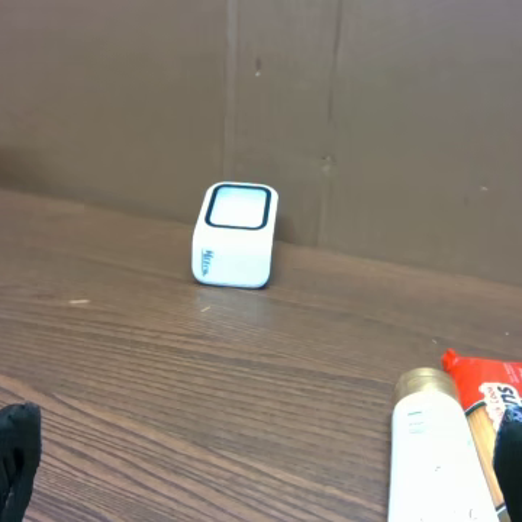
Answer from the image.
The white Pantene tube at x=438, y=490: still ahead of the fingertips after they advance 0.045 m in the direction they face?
Yep
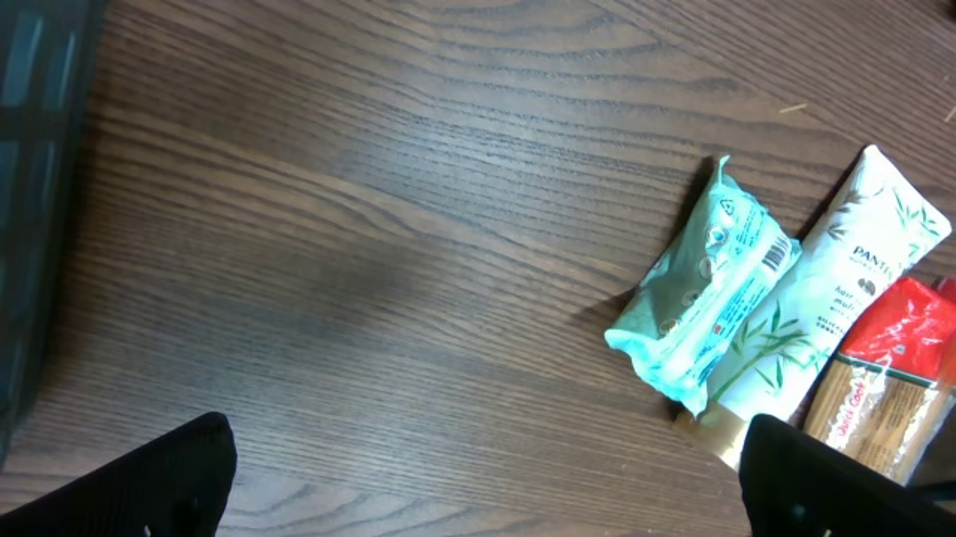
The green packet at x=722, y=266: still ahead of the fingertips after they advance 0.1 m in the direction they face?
Yep
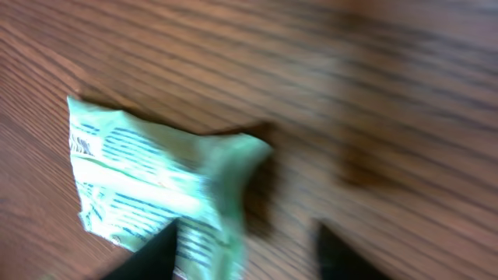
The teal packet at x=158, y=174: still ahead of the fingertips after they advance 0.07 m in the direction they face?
Nope
